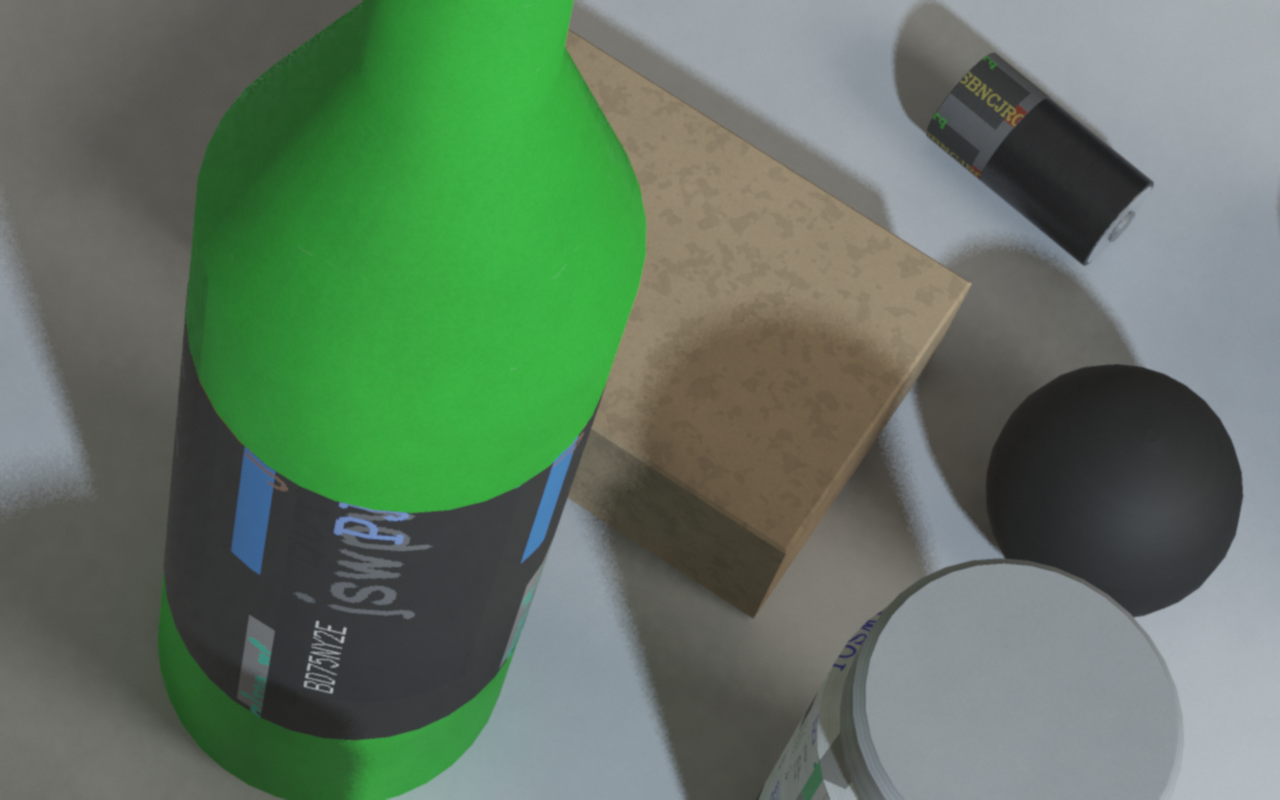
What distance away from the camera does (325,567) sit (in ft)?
1.910

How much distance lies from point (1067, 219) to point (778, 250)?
0.264 ft

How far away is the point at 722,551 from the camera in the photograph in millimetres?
709

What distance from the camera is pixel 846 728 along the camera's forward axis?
1.973 feet

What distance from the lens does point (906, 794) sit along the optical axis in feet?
1.932

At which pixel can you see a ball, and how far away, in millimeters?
(1117, 484), 696 millimeters

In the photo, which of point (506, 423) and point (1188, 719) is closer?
point (506, 423)

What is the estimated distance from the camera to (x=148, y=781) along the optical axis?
686mm

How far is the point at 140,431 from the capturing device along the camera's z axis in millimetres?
723

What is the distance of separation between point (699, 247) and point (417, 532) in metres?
0.176

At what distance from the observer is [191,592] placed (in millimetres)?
634

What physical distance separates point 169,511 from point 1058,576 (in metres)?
0.174

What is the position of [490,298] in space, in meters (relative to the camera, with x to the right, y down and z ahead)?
(-0.024, -0.016, 0.514)

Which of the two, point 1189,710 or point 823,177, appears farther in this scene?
point 823,177

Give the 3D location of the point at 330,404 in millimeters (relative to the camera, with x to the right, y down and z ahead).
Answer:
(-50, 1, 528)

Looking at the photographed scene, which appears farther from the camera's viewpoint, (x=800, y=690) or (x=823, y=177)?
(x=823, y=177)

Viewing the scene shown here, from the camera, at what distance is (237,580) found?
0.607 metres
